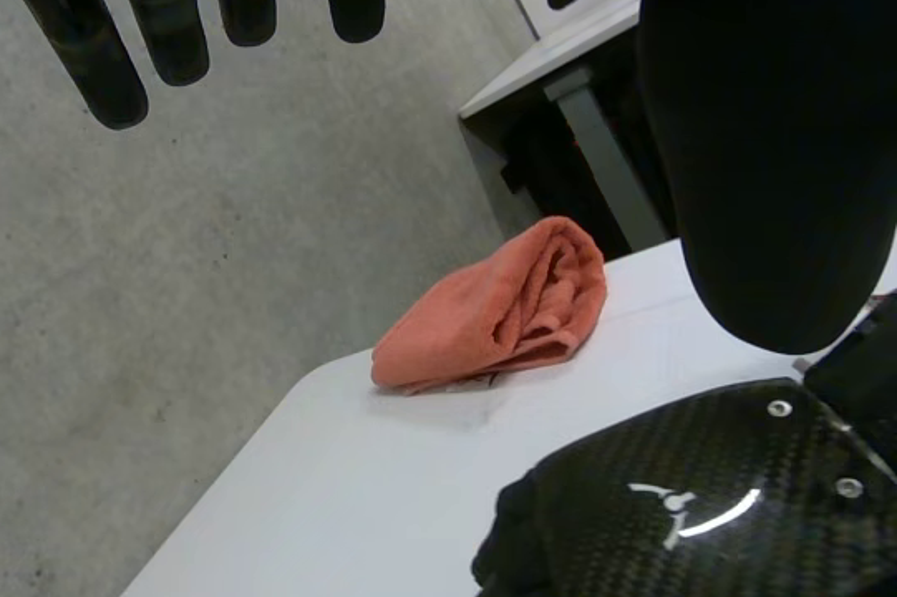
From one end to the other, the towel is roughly 255 mm.
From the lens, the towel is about 599 mm away.
